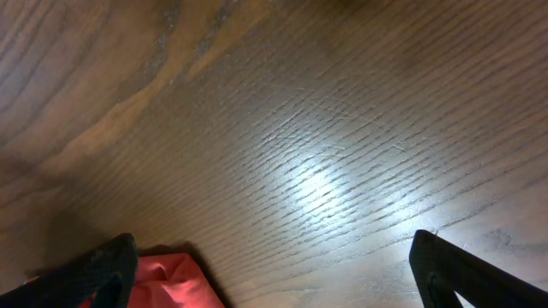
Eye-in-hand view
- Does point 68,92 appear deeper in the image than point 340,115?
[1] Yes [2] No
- [1]
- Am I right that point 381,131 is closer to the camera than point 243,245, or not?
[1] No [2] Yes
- [2]
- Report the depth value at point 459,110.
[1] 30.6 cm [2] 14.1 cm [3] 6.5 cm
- [2]
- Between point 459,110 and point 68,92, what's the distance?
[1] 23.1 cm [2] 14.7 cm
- [1]
